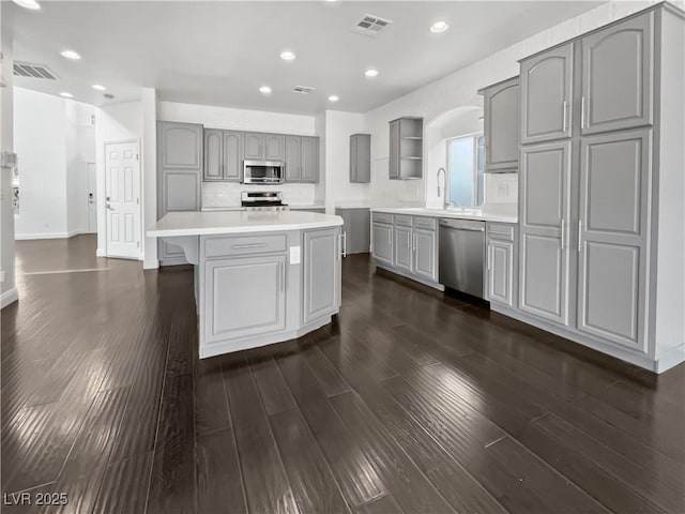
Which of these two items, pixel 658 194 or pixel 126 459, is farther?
pixel 658 194

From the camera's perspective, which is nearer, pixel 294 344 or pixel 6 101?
pixel 294 344

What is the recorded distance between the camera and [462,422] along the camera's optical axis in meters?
1.85

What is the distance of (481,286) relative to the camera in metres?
3.78

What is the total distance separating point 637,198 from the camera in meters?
2.37

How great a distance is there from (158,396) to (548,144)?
3.27 metres

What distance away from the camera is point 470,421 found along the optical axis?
1860 mm

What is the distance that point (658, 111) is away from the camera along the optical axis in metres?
2.27

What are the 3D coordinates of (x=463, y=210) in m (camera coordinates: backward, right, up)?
(-4.89, 1.61, 0.62)

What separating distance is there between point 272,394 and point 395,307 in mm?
1995

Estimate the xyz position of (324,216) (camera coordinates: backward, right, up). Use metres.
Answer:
(-3.33, -0.16, 0.36)

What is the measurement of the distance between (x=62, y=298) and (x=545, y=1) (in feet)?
18.2

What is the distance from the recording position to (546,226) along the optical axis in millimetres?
2982

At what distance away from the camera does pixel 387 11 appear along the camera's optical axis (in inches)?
133

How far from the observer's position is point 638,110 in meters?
2.34

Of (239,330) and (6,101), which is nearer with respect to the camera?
(239,330)

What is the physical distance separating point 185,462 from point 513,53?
186 inches

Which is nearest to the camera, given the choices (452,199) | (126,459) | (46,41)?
(126,459)

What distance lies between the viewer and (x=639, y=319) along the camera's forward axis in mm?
2389

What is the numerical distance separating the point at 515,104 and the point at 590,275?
1.79 meters

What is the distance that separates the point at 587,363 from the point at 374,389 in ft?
5.00

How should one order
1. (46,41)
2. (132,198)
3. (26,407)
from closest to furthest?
(26,407) → (46,41) → (132,198)

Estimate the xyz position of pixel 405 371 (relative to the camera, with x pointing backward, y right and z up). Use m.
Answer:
(-2.44, 0.41, -0.75)
